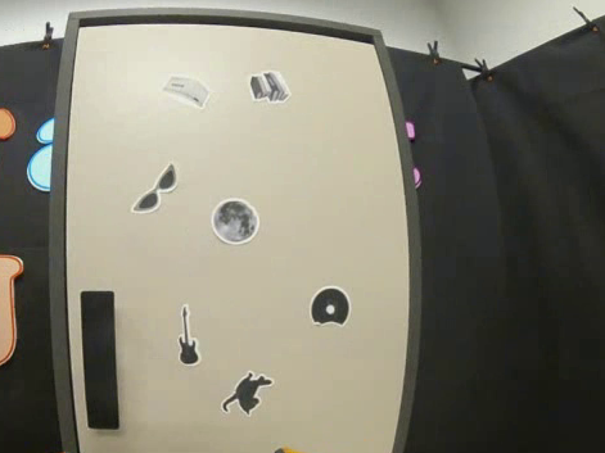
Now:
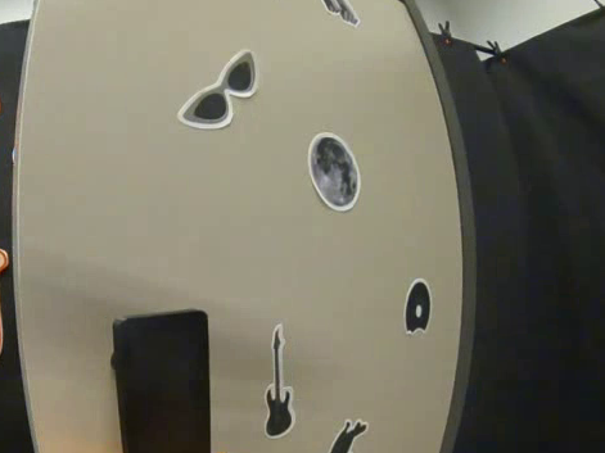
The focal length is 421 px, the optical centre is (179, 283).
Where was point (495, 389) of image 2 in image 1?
[472, 392]
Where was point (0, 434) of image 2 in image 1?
[11, 428]
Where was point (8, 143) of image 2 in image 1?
[23, 161]
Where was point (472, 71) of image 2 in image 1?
[454, 91]
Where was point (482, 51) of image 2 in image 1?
[469, 70]
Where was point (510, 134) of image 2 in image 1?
[492, 151]
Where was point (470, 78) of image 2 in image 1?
[455, 98]
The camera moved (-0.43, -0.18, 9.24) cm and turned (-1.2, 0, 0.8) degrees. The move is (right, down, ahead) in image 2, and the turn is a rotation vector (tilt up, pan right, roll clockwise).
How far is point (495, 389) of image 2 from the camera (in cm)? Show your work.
In image 1: (472, 392)
Lens distortion: too large to triangulate
Depth ≈ 82.5 cm
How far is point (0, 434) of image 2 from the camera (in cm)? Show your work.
In image 1: (11, 428)
Lens distortion: too large to triangulate
Depth ≈ 82.4 cm
